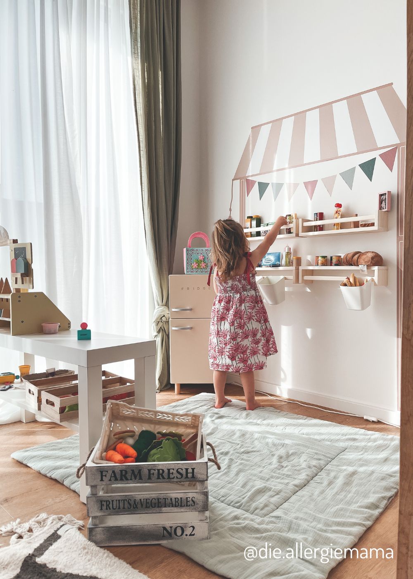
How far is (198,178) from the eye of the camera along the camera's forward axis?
155 inches

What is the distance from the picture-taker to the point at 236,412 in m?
2.80

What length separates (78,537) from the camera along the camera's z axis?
1.47 m

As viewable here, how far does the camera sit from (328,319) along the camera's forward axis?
2973mm

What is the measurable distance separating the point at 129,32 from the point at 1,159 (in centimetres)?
152

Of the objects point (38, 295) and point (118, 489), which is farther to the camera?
point (38, 295)

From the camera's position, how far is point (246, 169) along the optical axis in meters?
3.48

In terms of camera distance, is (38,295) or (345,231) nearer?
(38,295)

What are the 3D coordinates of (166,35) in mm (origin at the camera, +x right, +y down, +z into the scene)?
(-321, -2046, 3498)

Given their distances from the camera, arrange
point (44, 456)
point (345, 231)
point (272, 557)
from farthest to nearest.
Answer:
point (345, 231)
point (44, 456)
point (272, 557)

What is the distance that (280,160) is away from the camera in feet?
10.6

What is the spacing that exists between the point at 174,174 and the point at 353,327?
1908 millimetres

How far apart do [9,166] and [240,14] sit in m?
2.25

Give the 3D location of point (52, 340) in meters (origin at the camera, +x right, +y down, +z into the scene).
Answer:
(-0.67, 0.22, 1.88)

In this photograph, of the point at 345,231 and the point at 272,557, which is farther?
the point at 345,231

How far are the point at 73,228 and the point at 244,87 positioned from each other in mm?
1792

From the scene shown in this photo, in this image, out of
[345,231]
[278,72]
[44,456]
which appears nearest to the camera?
[44,456]

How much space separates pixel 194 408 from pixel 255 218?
1.48m

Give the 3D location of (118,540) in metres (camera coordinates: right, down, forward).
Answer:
(-0.29, 0.82, 1.42)

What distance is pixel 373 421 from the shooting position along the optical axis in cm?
269

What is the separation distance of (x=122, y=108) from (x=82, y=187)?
740 millimetres

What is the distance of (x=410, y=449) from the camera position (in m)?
0.83

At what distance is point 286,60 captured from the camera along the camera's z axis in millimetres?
3164
